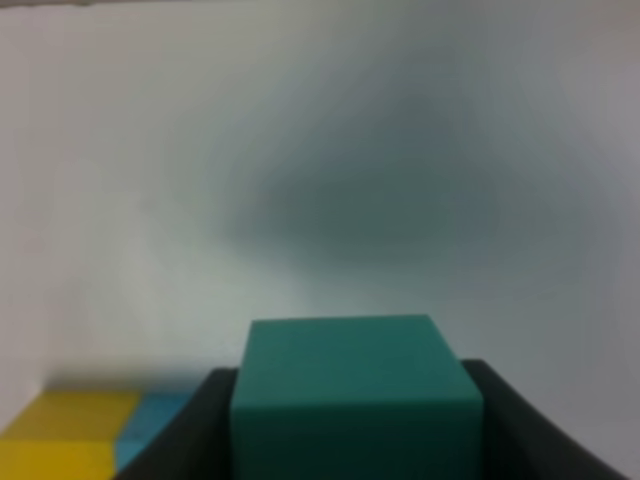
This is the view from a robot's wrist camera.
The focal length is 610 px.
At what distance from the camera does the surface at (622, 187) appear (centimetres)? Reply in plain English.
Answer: In camera coordinates, the surface at (622, 187) has a depth of 22.5 centimetres.
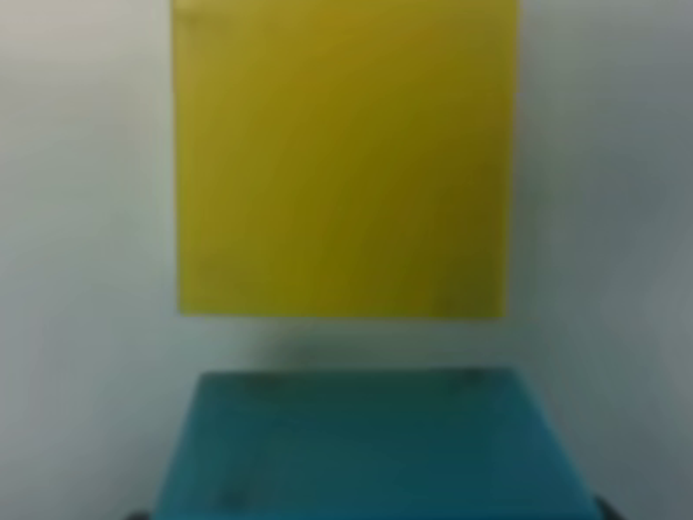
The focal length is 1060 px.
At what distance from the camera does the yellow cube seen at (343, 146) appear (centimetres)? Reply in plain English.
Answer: In camera coordinates, the yellow cube seen at (343, 146) has a depth of 12.6 centimetres.
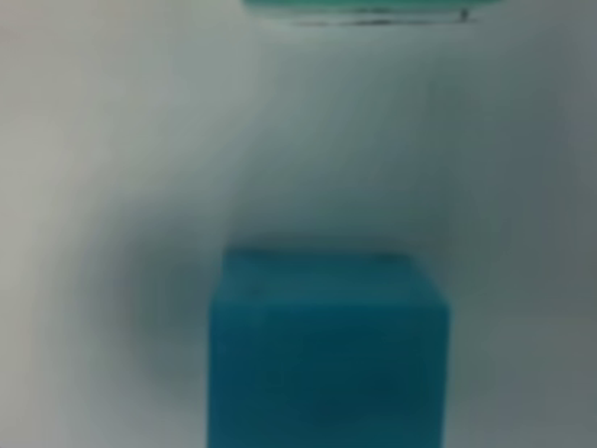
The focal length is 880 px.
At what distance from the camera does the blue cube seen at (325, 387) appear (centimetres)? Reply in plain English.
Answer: In camera coordinates, the blue cube seen at (325, 387) has a depth of 14.0 centimetres.
